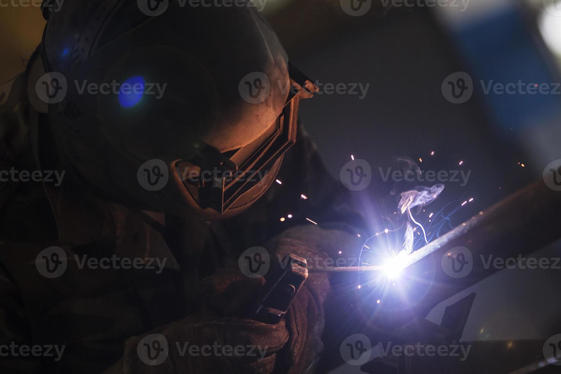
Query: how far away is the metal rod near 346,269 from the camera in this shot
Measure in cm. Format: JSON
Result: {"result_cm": 75.4}
